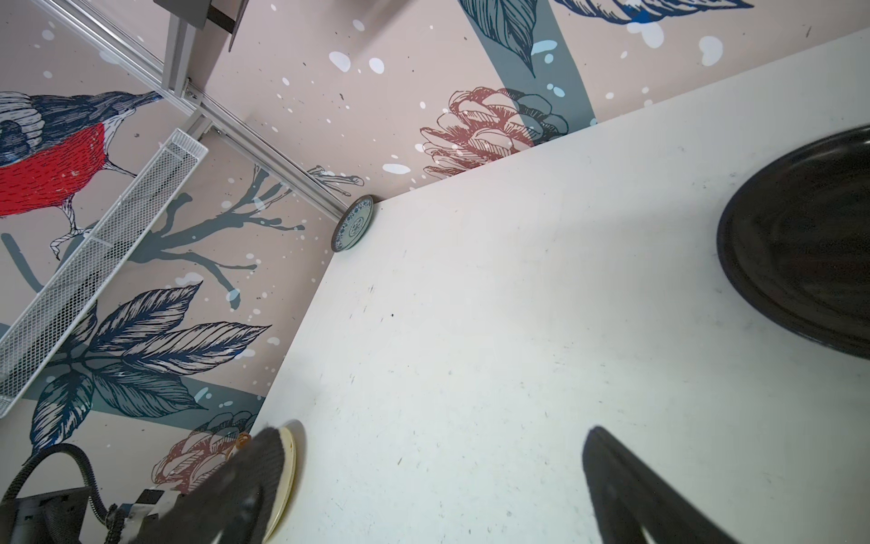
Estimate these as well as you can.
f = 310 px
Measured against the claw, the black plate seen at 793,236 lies right.
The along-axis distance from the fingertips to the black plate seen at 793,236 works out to 13.1 centimeters.
